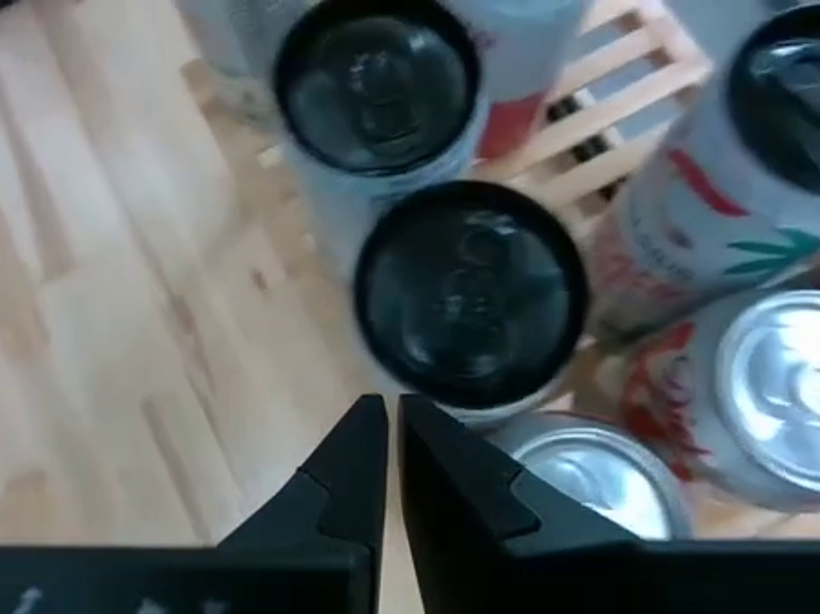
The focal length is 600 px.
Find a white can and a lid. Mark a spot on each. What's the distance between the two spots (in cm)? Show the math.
White can: at (762, 184), depth ≈ 14.2 cm
Lid: at (471, 279), depth ≈ 13.8 cm
Gap in the image plane ≈ 7.5 cm
Depth gap = 14.2 - 13.8 = 0.4 cm
Total distance = √(gap in the image plane² + depth gap²) = √(7.5² + 0.4²) = 7.5 cm
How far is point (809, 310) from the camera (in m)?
0.159
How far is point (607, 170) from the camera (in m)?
0.303
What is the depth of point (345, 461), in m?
0.076
